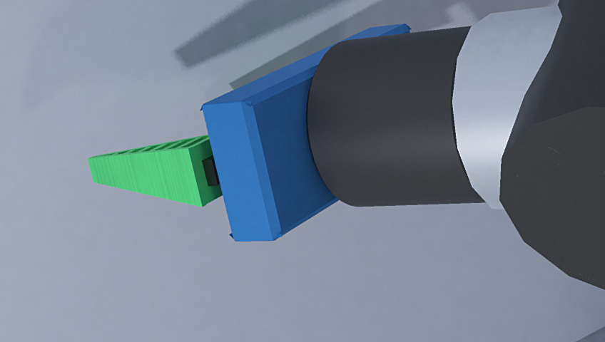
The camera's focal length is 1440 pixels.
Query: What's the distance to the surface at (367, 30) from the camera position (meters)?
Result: 0.659
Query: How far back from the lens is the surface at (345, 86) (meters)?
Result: 0.572
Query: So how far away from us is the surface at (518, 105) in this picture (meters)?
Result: 0.522
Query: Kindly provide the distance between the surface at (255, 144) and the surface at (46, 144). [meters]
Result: 0.176
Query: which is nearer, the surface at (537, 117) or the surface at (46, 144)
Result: surface at (537, 117)
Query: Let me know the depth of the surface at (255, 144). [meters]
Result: 0.559
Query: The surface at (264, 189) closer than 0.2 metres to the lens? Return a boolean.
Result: false
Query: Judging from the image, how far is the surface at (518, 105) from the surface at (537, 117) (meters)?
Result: 0.039
